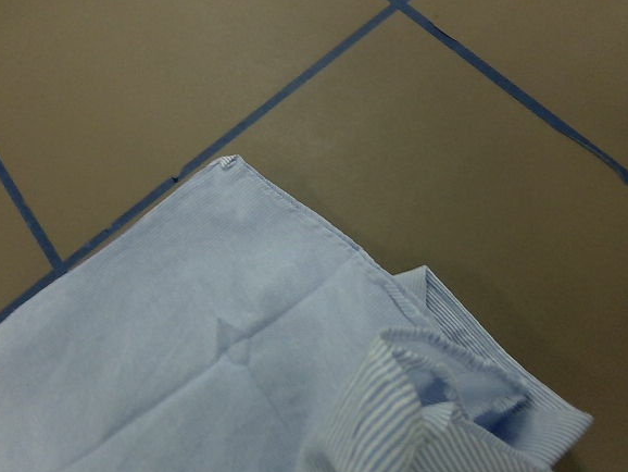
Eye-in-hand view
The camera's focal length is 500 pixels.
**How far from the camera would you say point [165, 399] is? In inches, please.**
14.6 inches

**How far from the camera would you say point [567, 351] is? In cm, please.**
33.8 centimetres

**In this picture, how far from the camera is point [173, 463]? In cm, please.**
35.6 centimetres

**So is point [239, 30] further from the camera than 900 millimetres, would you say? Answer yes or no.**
No

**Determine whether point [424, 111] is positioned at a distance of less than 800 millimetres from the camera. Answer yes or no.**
Yes

